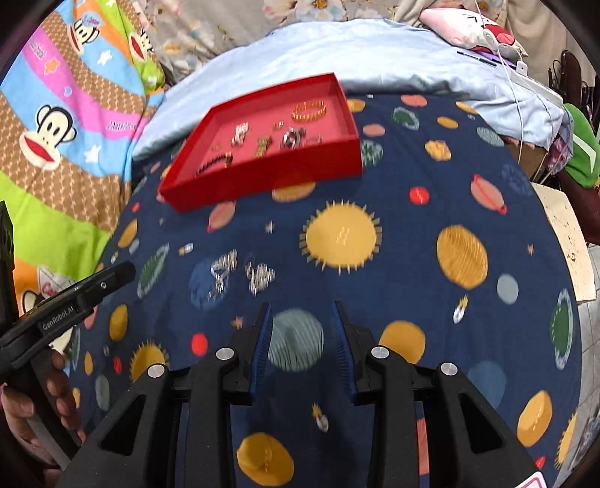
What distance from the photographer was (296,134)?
0.282 m

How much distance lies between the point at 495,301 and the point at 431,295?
60mm

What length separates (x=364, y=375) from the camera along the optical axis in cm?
7.0

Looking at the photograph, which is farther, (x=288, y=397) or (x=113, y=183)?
(x=113, y=183)

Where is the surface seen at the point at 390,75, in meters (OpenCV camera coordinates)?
(0.161, -0.319, 0.305)

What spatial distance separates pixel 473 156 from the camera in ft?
0.685

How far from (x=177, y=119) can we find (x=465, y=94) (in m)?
0.621

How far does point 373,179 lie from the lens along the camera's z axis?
222mm

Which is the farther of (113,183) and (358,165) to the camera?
(113,183)

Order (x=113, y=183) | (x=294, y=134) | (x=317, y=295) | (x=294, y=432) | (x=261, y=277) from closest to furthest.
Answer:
1. (x=294, y=432)
2. (x=317, y=295)
3. (x=261, y=277)
4. (x=294, y=134)
5. (x=113, y=183)

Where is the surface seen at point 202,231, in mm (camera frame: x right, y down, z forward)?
(-114, -24, 250)

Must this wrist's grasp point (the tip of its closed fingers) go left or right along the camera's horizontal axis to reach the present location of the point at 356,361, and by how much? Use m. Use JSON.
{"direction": "right", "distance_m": 0.018}

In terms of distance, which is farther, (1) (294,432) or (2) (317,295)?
(2) (317,295)

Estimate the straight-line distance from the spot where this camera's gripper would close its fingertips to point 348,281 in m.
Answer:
0.062

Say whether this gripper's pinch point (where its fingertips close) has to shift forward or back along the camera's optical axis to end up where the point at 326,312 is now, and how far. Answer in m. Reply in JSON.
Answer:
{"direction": "forward", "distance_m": 0.041}

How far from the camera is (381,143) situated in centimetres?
25.0

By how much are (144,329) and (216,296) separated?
105mm

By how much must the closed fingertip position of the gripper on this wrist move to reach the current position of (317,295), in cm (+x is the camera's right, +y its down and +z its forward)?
(1.1, -0.3, 5.0)

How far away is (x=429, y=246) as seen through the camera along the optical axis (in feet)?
0.565

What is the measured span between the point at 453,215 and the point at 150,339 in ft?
1.071

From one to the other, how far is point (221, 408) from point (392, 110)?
0.385 metres

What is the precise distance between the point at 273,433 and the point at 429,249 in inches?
7.41

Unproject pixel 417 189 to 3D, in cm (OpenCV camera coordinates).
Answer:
(11.4, -6.2, 20.3)

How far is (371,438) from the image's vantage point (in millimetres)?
115

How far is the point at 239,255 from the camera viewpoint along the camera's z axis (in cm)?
21.8

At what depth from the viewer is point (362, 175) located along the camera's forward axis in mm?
229

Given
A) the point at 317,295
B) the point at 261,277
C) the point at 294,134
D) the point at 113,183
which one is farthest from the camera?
the point at 113,183
